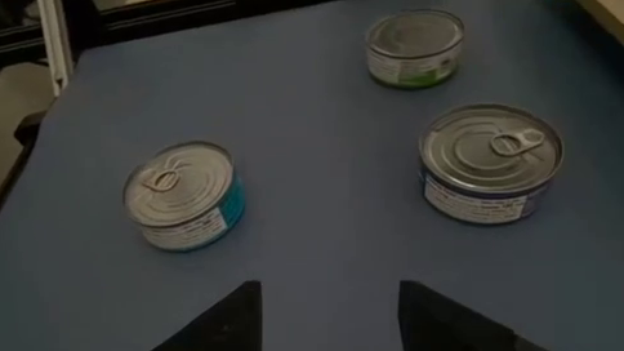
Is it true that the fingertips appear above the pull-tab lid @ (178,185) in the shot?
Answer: no
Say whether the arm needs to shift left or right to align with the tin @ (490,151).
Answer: right
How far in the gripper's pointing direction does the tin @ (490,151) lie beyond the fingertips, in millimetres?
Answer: 168
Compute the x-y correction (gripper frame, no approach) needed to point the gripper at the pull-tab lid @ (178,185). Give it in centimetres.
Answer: left 9 / down 2
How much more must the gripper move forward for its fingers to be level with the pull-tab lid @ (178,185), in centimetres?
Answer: 20
